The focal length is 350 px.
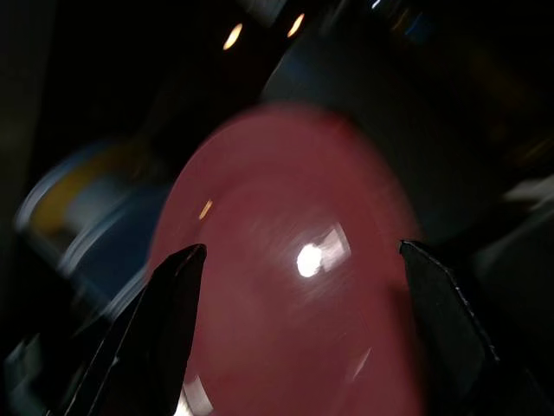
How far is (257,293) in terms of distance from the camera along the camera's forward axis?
0.194m

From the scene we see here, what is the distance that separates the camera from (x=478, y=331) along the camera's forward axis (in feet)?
0.229

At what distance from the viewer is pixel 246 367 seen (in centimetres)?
18.8

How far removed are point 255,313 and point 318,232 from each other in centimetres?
6.1

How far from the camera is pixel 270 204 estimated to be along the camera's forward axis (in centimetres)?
19.8

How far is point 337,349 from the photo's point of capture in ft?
0.494

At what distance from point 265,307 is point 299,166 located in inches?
3.04

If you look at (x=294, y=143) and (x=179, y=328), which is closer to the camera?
(x=179, y=328)

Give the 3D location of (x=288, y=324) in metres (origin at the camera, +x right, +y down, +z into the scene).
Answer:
(0.005, 0.062, 0.174)

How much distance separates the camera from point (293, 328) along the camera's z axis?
171mm

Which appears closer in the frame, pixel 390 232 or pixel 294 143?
pixel 390 232

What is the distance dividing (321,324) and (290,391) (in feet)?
0.124

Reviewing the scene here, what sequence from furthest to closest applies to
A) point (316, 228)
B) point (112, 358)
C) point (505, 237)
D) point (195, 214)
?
1. point (505, 237)
2. point (195, 214)
3. point (316, 228)
4. point (112, 358)

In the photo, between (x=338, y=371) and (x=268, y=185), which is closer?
(x=338, y=371)

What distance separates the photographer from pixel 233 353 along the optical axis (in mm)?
195

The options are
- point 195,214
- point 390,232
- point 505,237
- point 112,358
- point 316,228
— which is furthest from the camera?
point 505,237

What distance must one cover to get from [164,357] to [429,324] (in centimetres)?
6.5

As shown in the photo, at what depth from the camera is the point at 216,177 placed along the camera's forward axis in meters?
0.227

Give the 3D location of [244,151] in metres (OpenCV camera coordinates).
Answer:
(-0.020, -0.029, 0.208)

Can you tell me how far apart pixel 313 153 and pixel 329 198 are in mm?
23

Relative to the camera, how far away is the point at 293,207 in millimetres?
184

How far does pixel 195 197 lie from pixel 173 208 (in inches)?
0.89

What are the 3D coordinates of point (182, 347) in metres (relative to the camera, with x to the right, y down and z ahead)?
(-0.023, 0.036, 0.084)
